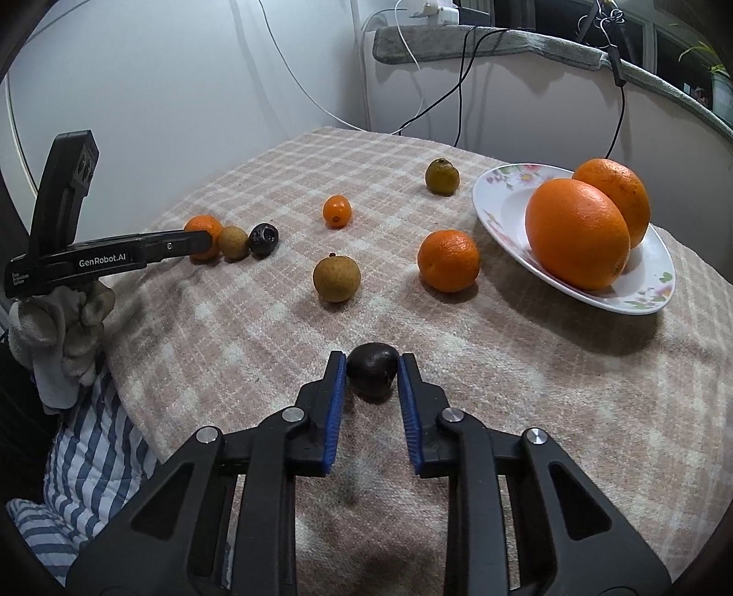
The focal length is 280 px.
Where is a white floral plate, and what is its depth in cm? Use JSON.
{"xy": [500, 202], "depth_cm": 19.6}
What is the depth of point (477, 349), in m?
0.135
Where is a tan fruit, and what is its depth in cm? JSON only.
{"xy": [337, 278], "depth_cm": 15.3}
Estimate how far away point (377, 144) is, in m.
0.357
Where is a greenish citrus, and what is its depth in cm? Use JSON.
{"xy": [441, 177], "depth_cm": 23.6}
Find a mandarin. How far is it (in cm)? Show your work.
Pixel: (448, 260)
Edge pixels: (448, 229), (448, 293)
Size in pixels = 293 - 229 = 64 px
Actual size ≈ 3.6 cm
Distance = focal length · actual size / size in pixels = 280 · 3.6 / 64 = 15.8 cm
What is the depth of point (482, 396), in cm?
11.7
